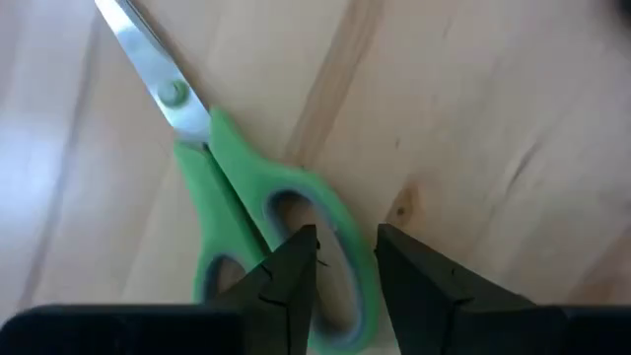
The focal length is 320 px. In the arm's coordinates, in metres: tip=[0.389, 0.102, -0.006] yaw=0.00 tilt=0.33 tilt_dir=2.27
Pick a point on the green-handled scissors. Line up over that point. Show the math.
Green-handled scissors: pixel (265, 222)
Spot straight below the gripper: (348, 234)
Error right in the image: about -0.030 m
Error up in the image: about 0.004 m
Image right, in the arm's axes = (cos(yaw), sin(yaw)) = (cos(0.00), sin(0.00)) = (1.000, 0.000)
Image up, in the arm's axes = (-sin(yaw), cos(yaw)) = (0.000, 1.000)
Move = error right * image right + error up * image up = -0.030 * (1.000, 0.000) + 0.004 * (0.000, 1.000) = (-0.030, 0.004) m
Target = tip + move = (0.389, 0.102) + (-0.030, 0.004) = (0.359, 0.106) m
Length of the move = sqrt((-0.030)^2 + 0.004^2) = 0.030 m
Lined up before the move (within 0.02 m)? 0.030 >= 0.02, so no
